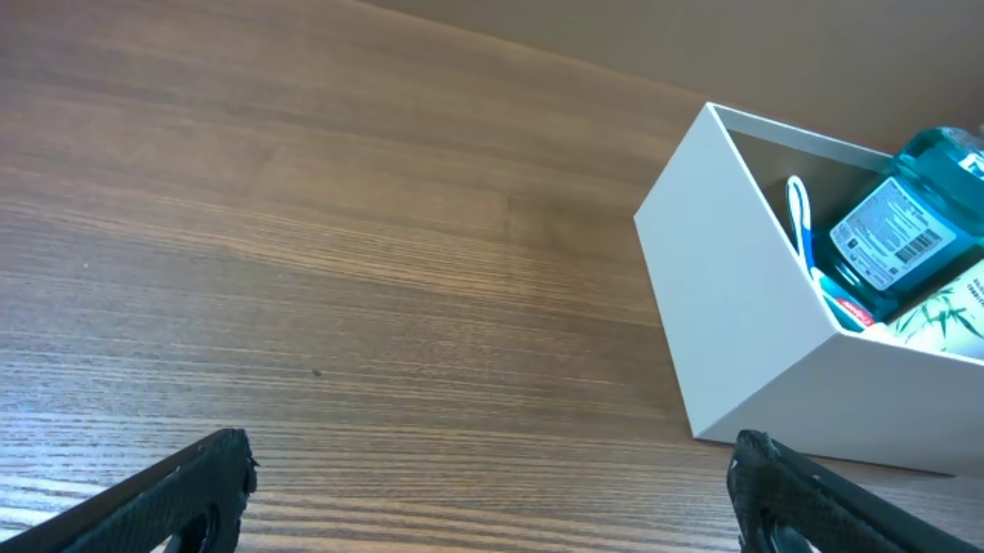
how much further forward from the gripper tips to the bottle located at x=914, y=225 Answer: 23.0cm
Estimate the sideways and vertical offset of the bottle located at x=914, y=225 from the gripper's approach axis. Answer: 27.0cm to the right; 3.7cm down
